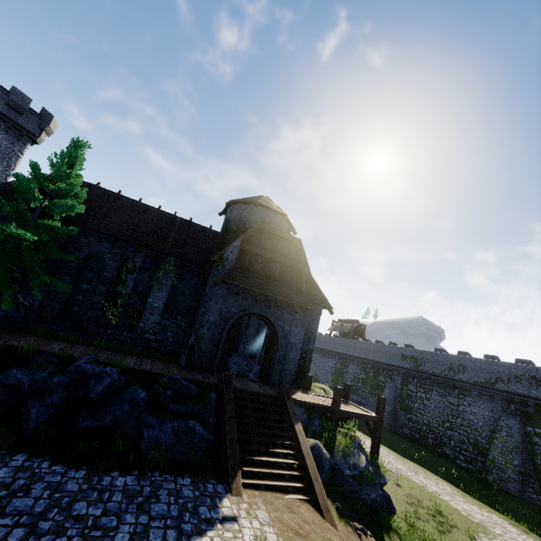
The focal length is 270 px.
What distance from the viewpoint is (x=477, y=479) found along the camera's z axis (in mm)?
22469

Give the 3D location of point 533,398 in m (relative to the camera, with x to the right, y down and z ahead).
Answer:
(22.18, 10.79, 22.78)

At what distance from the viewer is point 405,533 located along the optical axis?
1168cm

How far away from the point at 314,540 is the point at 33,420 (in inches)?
341

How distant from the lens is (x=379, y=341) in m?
45.6

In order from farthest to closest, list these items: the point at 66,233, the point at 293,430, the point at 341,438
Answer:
the point at 66,233 > the point at 341,438 > the point at 293,430

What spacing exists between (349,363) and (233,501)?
4074 cm

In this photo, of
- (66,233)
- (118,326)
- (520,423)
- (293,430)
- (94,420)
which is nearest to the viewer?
(94,420)

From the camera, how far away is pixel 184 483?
303 inches

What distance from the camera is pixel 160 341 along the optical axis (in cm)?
1614

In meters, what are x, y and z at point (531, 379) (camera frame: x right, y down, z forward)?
(22.44, 9.42, 23.28)

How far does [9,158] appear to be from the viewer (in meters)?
25.9

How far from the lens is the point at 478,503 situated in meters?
17.4

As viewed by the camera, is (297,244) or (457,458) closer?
(297,244)

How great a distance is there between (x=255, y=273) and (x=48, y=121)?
94.9ft

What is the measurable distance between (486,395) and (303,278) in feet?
78.5

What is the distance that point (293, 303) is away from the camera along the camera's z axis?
15859mm

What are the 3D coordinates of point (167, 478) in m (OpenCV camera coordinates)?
(-2.95, 5.96, 7.77)

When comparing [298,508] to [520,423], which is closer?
[298,508]

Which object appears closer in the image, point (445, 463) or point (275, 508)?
point (275, 508)

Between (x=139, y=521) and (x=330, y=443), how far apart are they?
8278mm

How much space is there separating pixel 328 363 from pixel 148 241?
4243 centimetres

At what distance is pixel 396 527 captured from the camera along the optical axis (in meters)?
11.6
